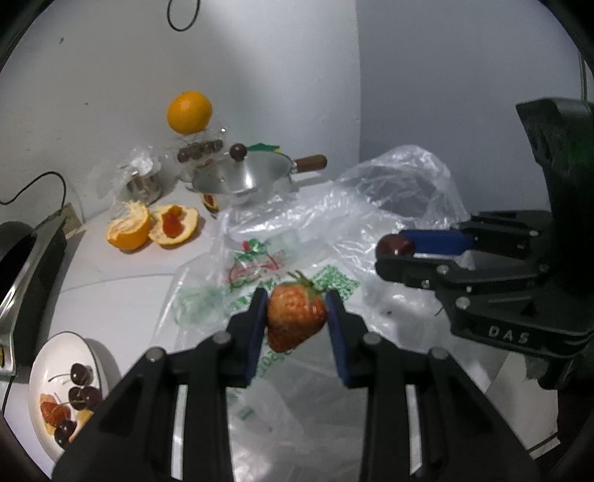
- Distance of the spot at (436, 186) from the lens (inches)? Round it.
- 8in.
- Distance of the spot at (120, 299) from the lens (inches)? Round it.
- 9in.
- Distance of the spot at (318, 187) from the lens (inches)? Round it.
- 16in.
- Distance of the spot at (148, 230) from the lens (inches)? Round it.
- 13in.
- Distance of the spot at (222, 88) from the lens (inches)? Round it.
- 18in.
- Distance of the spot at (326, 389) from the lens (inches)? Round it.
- 6in.
